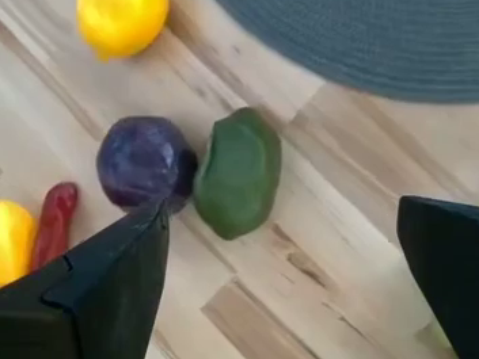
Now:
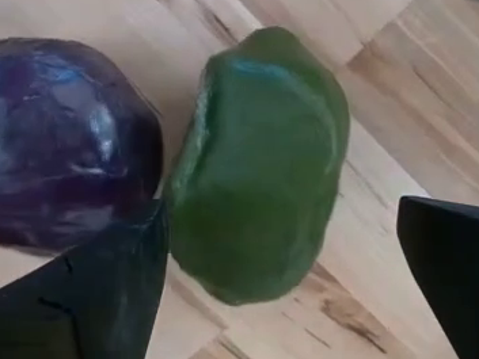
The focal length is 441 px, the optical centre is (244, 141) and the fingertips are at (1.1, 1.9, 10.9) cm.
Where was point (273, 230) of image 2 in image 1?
[241, 196]
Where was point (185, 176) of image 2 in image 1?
[201, 174]
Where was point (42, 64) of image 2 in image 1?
[144, 127]
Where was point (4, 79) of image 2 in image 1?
[128, 134]
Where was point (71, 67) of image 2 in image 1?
[156, 127]
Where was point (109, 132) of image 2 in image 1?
[170, 155]
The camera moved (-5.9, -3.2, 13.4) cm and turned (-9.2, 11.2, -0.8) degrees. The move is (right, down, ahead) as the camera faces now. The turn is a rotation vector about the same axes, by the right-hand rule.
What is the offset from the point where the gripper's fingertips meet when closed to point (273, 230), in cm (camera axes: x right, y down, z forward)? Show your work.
In image 1: (241, 196)
Lens distortion: small
With the camera's turn undone = (241, 196) rotated by (9.2, -11.2, 0.8) degrees = (153, 124)
Disparity in x = 153 - 273 = -120 px
Pixels from centre = 153 - 244 = -91 px
Depth = (focal length * move right - pixels from centre * move ahead) / disparity = (441 * (-5.9) - (-91) * 13.4) / (-120) = (-2601.9 - (-1219.4)) / (-120) = -1382.5 / (-120) = 11.5 cm
Right of the camera = (x - centre x) * depth / focal length = (273 - 244) * 11.5 / 441 = 0.8 cm
Down from the camera = (y - centre y) * depth / focal length = (230 - 141) * 11.5 / 441 = 2.3 cm
Offset = (right, down, depth) - fingertips = (0.8, 2.3, 11.5) - (1.1, 1.9, 10.9) = (-0.3, 0.4, 0.6) cm
Would the fingertips close on that exact spot? yes
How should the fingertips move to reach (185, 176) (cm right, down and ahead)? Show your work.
In image 1: (201, 174)
Lens distortion: small
With the camera's turn undone = (201, 174) rotated by (9.2, -11.2, 0.8) degrees = (111, 101)
Disparity in y = 101 - 176 = -75 px
Pixels from centre = 101 - 141 = -40 px
Depth = (focal length * move down - pixels from centre * move ahead) / disparity = (441 * (-3.2) - (-40) * 13.4) / (-75) = (-1411.2 - (-536)) / (-75) = -875.2 / (-75) = 11.7 cm
Right of the camera = (x - centre x) * depth / focal length = (185 - 244) * 11.7 / 441 = -1.6 cm
Down from the camera = (y - centre y) * depth / focal length = (176 - 141) * 11.7 / 441 = 0.9 cm
Offset = (right, down, depth) - fingertips = (-1.6, 0.9, 11.7) - (1.1, 1.9, 10.9) = (-2.7, -1.0, 0.8) cm
Would the fingertips close on that exact spot? maybe
